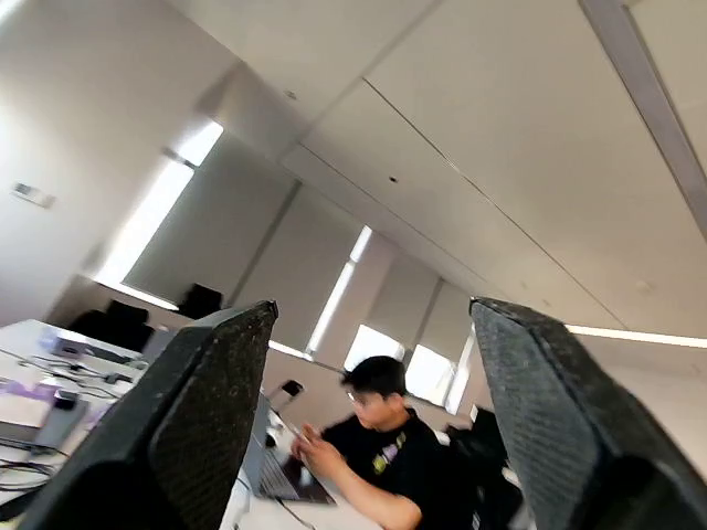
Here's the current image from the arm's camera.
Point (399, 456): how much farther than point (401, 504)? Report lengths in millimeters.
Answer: 162
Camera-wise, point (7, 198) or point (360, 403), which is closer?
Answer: point (360, 403)
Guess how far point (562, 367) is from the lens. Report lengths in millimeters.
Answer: 61
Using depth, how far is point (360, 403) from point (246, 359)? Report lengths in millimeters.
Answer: 1131
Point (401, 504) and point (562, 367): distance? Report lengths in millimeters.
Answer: 1051
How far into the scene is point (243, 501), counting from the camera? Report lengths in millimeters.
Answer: 779
